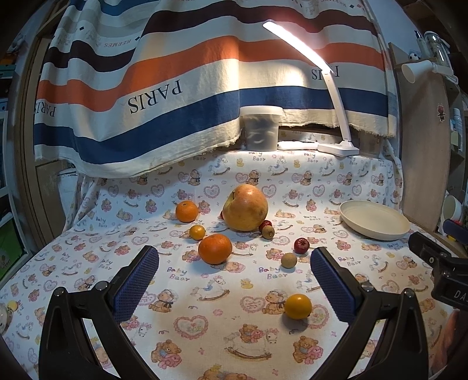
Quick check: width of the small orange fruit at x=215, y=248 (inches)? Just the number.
1.9
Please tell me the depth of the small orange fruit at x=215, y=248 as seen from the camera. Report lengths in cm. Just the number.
23.8
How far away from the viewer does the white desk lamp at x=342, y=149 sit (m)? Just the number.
0.374
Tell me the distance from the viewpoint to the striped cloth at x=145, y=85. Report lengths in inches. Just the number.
11.6
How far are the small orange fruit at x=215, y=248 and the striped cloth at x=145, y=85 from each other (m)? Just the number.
0.350
